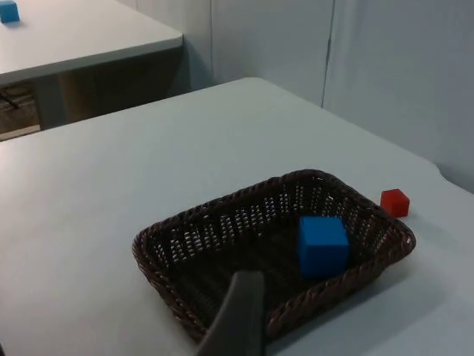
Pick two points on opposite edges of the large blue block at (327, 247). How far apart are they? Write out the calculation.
Physical span ≈ 5.9 cm
Endpoints: (298, 247), (349, 247)
Span in the image = 349 - 298 = 51 px
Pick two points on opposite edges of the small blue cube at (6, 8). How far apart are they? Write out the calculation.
Physical span ≈ 5.7 cm
Endpoints: (5, 0), (8, 22)
Span in the image = √((8 - 5)² + (22 - 0)²) = 22 px
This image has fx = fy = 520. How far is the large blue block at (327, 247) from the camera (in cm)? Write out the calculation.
Depth = focal length × physical span / span in the image = 520 × 5.9 / 51 = 60.2 cm
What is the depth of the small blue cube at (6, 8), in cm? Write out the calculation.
Depth = focal length × physical span / span in the image = 520 × 5.7 / 22 = 134.7 cm
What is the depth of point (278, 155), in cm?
88.3
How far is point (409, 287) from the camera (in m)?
0.628
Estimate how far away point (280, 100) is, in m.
1.076
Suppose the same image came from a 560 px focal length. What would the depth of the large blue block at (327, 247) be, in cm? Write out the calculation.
Depth = focal length × physical span / span in the image = 560 × 5.9 / 51 = 64.8 cm
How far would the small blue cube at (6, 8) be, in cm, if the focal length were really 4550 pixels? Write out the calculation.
Depth = focal length × physical span / span in the image = 4550 × 5.7 / 22 = 1178.9 cm
